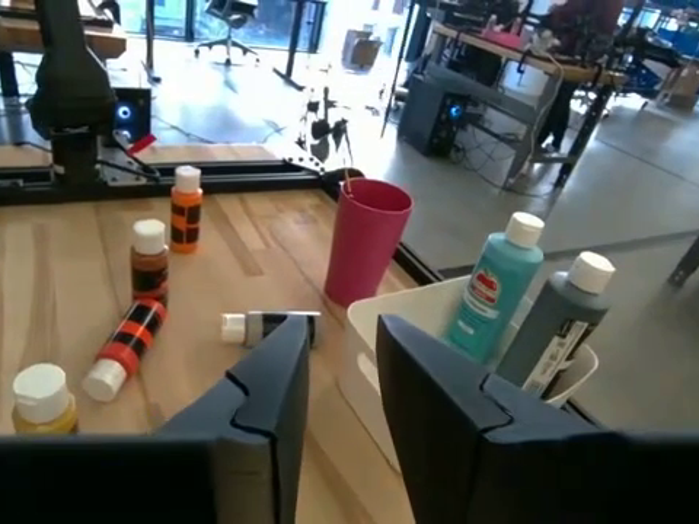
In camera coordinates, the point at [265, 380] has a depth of 7 cm.
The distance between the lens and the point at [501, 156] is 355 cm.
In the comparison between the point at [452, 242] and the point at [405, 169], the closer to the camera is the point at [452, 242].
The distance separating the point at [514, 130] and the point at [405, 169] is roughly 88 cm.
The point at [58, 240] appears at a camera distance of 51 cm.
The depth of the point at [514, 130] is 351 cm.
